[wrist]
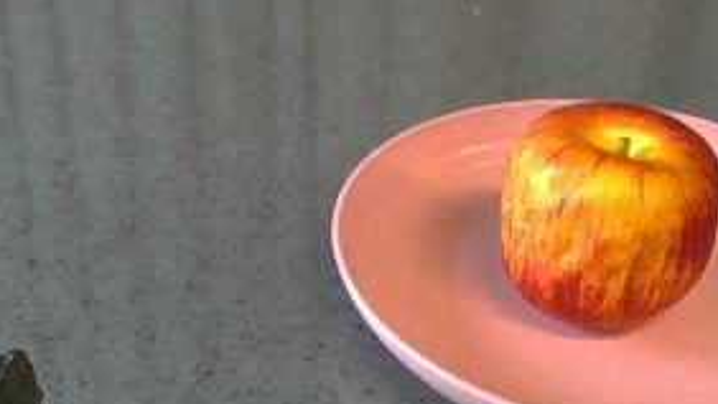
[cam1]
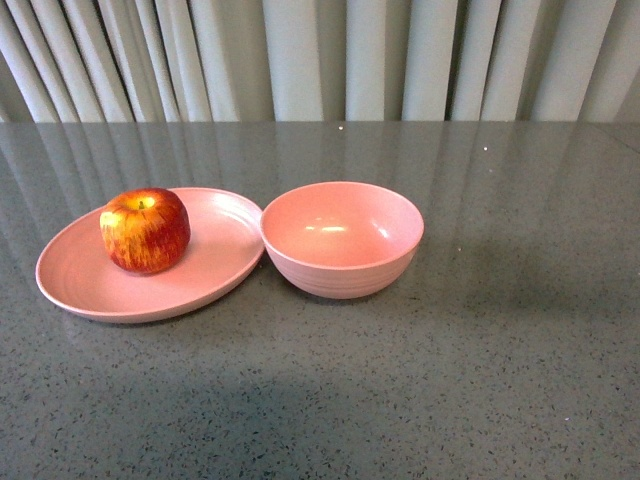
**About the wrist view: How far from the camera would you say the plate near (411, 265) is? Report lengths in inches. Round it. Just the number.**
14

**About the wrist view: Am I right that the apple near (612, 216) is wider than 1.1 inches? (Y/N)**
Y

